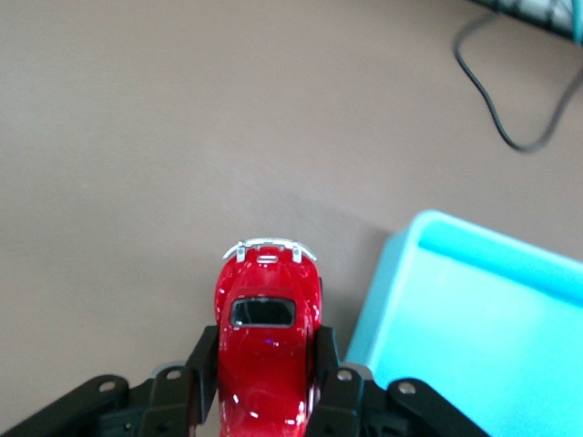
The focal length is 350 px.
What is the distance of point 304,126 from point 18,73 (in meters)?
0.285

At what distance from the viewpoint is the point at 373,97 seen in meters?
0.338

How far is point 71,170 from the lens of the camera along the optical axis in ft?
1.092

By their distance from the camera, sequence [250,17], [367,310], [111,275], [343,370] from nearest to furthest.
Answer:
[343,370] → [367,310] → [111,275] → [250,17]

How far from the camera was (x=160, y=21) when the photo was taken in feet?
1.137

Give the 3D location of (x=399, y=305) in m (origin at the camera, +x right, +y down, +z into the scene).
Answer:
(0.096, 0.077, 0.318)

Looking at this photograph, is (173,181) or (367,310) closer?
(367,310)

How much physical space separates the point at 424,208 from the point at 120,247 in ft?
0.936

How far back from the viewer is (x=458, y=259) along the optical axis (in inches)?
12.54

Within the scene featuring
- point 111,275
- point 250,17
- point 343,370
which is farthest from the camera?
point 250,17

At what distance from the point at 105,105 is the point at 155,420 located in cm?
33.2

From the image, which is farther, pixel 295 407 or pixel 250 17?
pixel 250 17

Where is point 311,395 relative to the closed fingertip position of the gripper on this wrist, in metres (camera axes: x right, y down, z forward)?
(0.018, 0.006, -0.033)

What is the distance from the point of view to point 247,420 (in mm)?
124

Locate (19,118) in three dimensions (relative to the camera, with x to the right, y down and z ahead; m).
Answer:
(-0.265, -0.098, 0.338)

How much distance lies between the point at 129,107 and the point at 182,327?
0.215 m

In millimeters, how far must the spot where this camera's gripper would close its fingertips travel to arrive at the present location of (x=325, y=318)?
163

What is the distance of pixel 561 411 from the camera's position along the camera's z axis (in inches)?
12.15

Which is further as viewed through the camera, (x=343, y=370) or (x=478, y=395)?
(x=478, y=395)

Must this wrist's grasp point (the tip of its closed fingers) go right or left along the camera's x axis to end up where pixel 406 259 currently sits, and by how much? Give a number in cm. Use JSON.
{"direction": "right", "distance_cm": 8.3}

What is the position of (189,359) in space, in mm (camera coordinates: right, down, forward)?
(-38, 51, 129)

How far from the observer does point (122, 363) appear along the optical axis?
0.316m

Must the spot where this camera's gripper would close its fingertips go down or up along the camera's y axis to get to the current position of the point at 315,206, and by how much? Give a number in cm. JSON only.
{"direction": "up", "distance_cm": 7.2}

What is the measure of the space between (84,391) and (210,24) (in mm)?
344

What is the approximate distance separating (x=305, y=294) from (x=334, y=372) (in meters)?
0.032

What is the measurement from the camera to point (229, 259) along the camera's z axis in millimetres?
156

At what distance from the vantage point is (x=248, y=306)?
0.424 feet
